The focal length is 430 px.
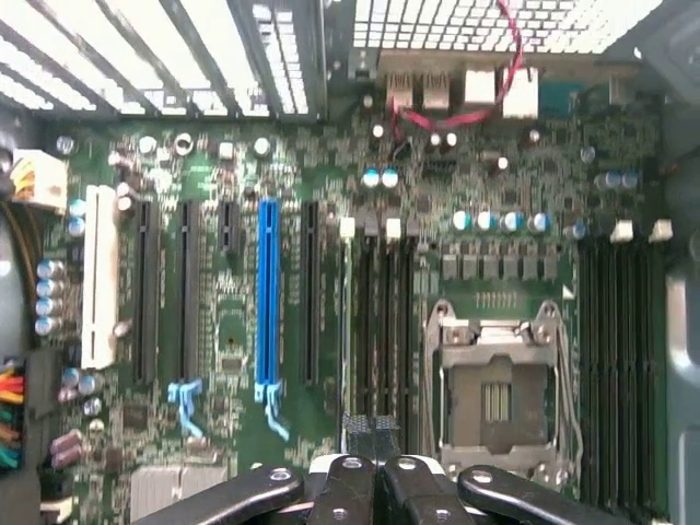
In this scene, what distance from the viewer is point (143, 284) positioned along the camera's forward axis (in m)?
0.210

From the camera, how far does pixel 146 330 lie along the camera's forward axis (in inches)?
8.21

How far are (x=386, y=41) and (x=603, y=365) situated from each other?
191 mm

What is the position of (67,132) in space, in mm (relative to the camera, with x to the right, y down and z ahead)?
(-145, -69, 219)

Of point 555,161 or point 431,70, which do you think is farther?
point 555,161

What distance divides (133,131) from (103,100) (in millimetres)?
23

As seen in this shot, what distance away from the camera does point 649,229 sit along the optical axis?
0.692 feet

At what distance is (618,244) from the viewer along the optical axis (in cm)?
21.6

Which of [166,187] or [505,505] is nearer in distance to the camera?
[505,505]

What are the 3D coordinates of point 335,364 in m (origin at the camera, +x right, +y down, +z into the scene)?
(-0.007, 0.049, 0.218)

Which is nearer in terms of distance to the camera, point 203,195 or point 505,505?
point 505,505

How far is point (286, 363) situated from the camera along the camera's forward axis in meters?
0.218

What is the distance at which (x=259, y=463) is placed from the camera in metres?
0.216

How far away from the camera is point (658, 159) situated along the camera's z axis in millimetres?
228

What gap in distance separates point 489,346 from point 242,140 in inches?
6.42

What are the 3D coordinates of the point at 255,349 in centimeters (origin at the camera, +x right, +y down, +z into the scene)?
(-4.7, 4.1, 21.8)

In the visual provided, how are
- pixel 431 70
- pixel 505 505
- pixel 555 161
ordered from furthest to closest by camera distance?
pixel 555 161 > pixel 431 70 > pixel 505 505

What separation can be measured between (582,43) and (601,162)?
69 millimetres

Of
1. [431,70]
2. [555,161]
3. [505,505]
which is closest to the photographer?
[505,505]

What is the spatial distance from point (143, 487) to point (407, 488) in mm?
172

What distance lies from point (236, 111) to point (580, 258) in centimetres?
19.0

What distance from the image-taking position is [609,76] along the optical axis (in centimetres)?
20.5

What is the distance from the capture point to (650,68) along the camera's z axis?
0.650 ft
